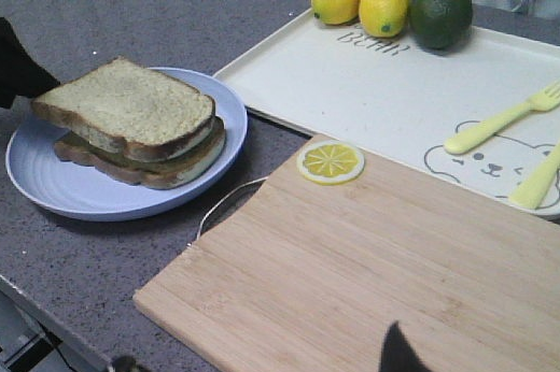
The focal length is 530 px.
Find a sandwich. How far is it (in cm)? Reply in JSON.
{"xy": [141, 126], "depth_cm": 45.1}
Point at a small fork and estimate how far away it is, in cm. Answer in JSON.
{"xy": [556, 91], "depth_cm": 52.4}
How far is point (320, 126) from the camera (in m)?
0.526
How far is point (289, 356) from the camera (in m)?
0.339
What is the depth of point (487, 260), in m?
0.380
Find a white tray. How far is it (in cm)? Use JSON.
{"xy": [390, 97], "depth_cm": 55.2}
